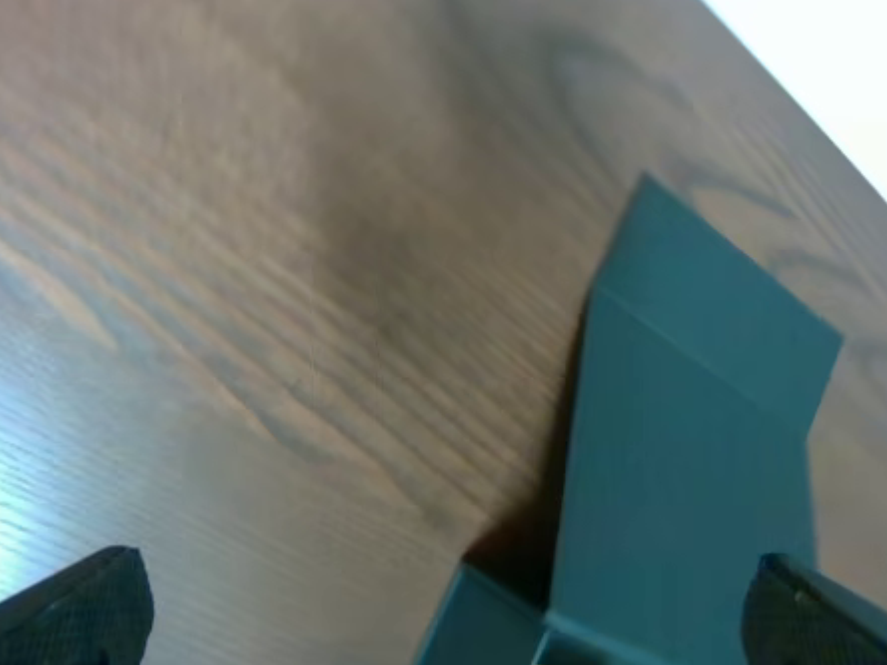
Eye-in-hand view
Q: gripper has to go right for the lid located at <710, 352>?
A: Yep
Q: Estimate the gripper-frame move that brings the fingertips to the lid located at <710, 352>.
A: Right 16.6 cm, down 10.3 cm, forward 29.0 cm
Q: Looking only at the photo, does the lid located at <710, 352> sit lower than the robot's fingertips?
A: Nope
